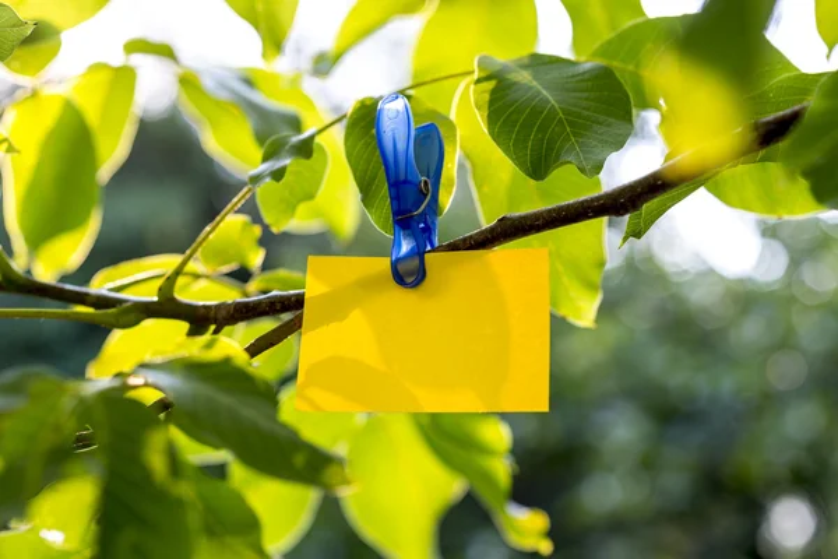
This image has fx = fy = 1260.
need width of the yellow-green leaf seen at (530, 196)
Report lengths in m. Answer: Just about 0.049 m.
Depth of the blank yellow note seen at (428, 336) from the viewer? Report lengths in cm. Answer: Depth: 45.1 cm.
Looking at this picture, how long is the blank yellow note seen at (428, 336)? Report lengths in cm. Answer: Looks like 8.8 cm.
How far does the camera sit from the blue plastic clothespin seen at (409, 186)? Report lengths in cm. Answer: I'd estimate 45.9 cm.
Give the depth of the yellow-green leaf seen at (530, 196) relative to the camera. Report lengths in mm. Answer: I'd estimate 555 mm.
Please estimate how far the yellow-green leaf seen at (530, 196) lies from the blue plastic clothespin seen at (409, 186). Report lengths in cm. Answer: I get 10.9 cm.
